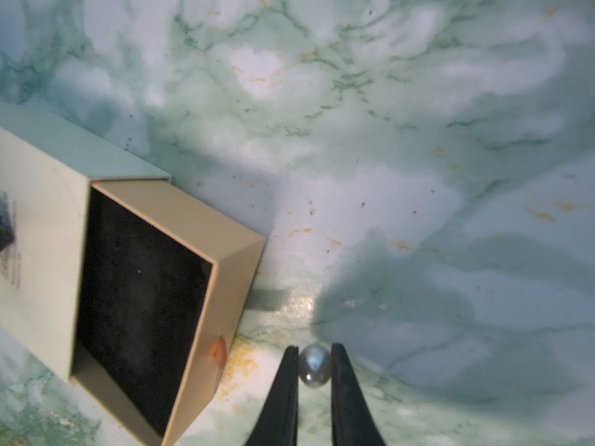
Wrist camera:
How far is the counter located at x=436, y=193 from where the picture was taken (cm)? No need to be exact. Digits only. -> 8
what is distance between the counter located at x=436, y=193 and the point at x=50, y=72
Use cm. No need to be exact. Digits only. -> 20
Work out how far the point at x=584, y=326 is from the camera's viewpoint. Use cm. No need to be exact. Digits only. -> 7
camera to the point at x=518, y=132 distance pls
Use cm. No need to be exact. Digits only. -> 7
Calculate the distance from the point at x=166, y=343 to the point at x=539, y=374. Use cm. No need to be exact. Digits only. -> 13
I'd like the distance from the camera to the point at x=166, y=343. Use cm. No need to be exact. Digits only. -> 10
